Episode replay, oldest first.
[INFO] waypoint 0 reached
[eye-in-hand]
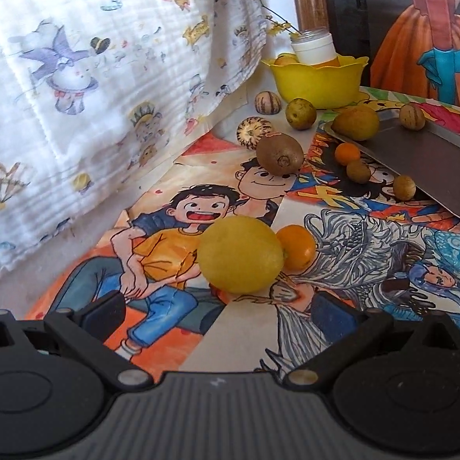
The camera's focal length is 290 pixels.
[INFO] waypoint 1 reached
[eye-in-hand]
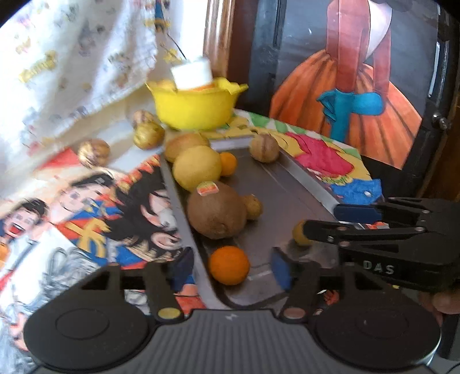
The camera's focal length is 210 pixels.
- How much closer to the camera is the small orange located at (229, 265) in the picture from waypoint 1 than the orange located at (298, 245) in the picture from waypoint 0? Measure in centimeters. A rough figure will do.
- 5 centimeters
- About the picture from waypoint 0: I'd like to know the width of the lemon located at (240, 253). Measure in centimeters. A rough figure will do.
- ~6 centimeters
